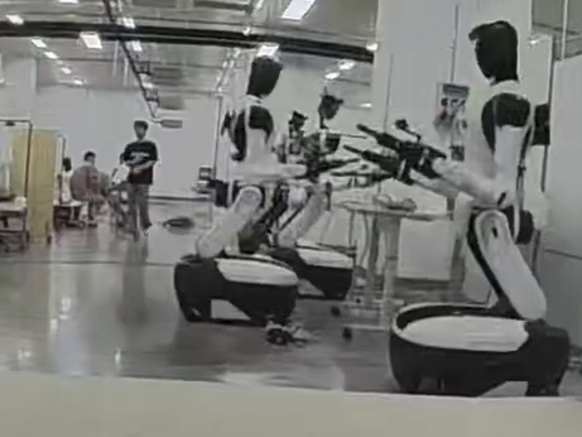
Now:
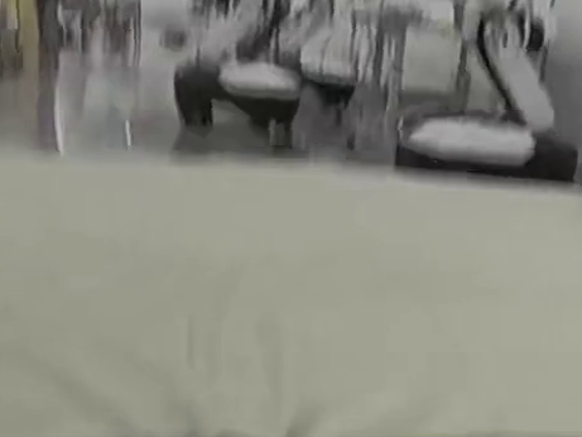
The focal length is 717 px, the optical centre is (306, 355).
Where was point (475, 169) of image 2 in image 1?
[468, 365]
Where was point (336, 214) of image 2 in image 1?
out of view
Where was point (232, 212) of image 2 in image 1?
out of view
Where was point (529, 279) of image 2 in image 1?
out of view
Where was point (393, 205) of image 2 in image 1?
[373, 435]
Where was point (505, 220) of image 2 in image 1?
out of view
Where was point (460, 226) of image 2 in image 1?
out of view
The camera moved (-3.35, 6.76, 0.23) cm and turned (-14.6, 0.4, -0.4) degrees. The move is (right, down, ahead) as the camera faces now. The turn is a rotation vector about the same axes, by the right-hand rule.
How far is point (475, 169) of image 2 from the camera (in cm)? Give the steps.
Match in image 1: (468, 365)
Lens distortion: too large to triangulate
Depth by eye: about 262.6 cm
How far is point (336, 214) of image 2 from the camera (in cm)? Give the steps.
Match in image 1: out of view, so can't triangulate
Depth by eye: about 89.2 cm
